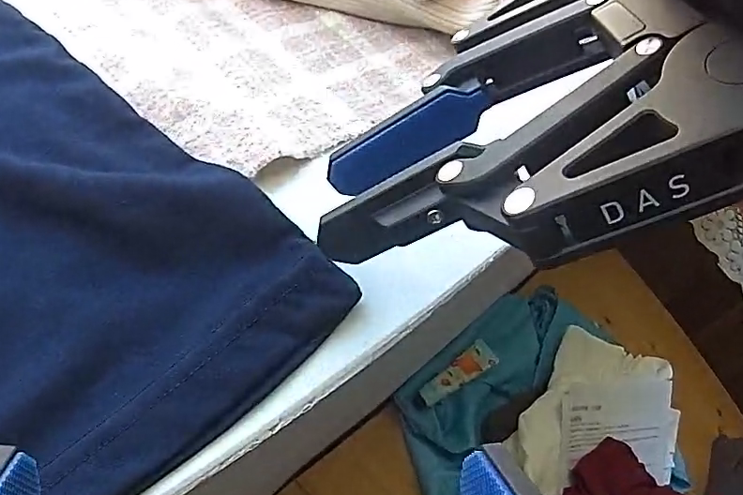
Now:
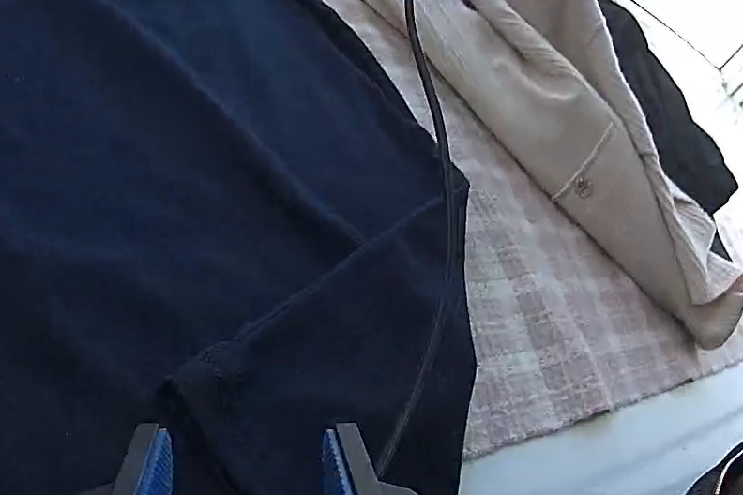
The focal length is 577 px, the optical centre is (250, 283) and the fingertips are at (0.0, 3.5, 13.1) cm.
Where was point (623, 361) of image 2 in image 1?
[329, 97]
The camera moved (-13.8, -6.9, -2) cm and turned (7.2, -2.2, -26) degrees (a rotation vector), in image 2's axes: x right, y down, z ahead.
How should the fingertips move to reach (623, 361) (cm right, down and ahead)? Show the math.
Match in image 1: (329, 97)
Lens distortion: too large to triangulate
Depth by eye ~ 27.3 cm
Right of the camera ~ 20.9 cm
Down from the camera ~ 4.4 cm
Offset = (right, down, depth) - fingertips = (20.9, 4.4, 27.3) - (0.0, 3.5, 13.1) = (20.9, 0.9, 14.2) cm
Would closing now pinch that exact spot? no
